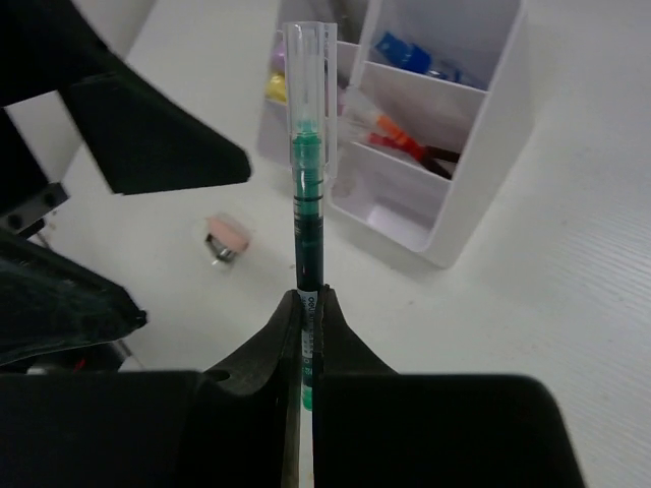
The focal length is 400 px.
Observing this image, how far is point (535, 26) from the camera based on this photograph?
1.106 feet

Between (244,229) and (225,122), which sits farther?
(225,122)

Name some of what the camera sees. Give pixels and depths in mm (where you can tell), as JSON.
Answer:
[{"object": "white containers", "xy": [486, 151], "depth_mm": 261}, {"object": "clear cap", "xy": [307, 92]}, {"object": "blue-capped glue bottle", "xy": [402, 52], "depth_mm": 266}]

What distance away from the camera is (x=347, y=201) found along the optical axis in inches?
13.17

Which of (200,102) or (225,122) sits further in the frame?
(200,102)

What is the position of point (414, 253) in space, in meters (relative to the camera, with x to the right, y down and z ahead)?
(0.075, 0.006, 0.345)

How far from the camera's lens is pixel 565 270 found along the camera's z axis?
11.25 inches

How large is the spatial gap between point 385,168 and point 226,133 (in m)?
0.27

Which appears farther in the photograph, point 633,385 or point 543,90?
point 543,90

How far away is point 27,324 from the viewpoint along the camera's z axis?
0.318 ft

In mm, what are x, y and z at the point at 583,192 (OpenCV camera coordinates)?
(187, -40, 291)

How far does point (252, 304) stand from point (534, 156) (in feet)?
0.97

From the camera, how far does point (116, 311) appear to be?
9.5 cm

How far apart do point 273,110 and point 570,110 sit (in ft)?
0.80

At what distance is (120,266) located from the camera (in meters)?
0.55

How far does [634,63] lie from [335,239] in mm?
271

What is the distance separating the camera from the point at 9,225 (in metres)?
0.15

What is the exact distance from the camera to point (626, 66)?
0.971 ft
